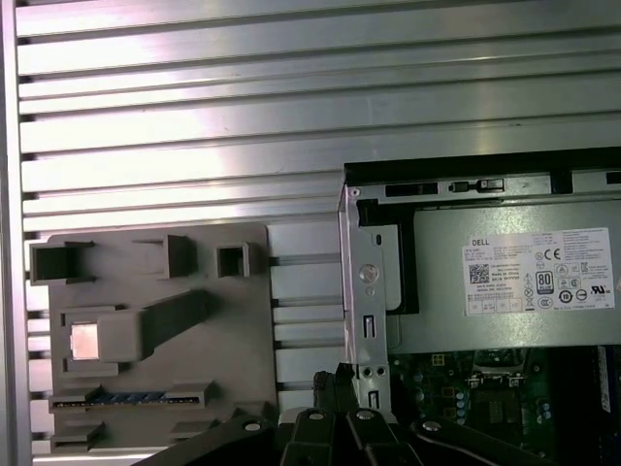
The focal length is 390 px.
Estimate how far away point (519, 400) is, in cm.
33.7
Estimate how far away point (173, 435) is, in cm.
34.2
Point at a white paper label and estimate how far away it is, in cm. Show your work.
Location: (520, 272)
Endpoints: (464, 277), (612, 267)
Apparent size = √((612 − 464)² + (277 − 267)²) = 148 px
True size ≈ 7.8 cm
Depth = focal length × true size / apparent size = 390 × 7.8 / 148 = 20.6 cm
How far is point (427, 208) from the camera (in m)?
0.21
